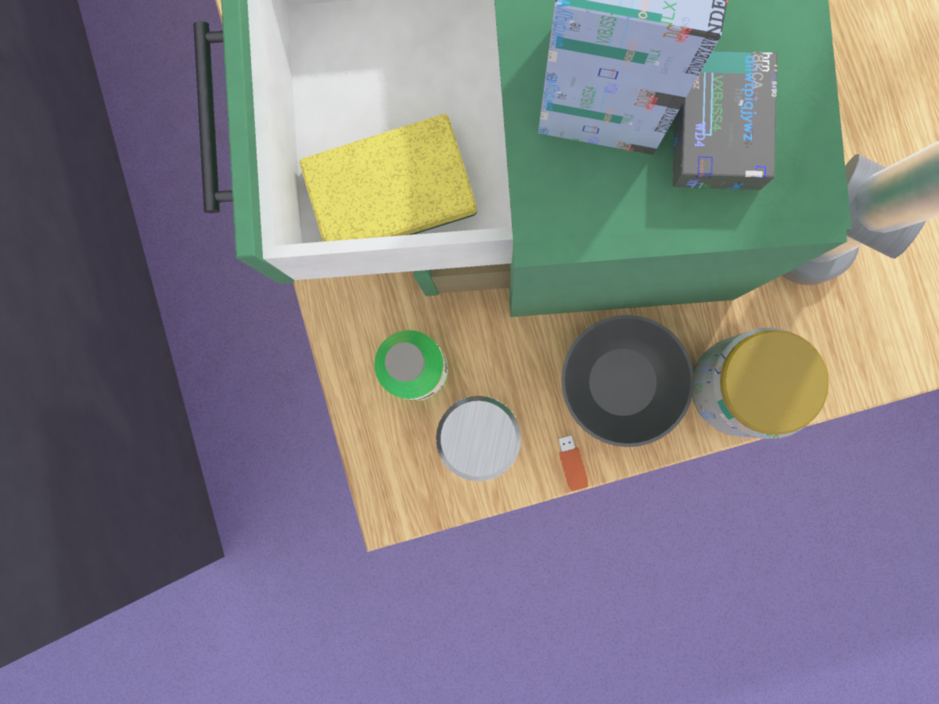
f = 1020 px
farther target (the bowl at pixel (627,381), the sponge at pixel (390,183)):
bowl
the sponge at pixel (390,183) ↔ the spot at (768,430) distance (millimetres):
342
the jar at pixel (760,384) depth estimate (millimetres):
779
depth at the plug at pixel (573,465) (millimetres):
890
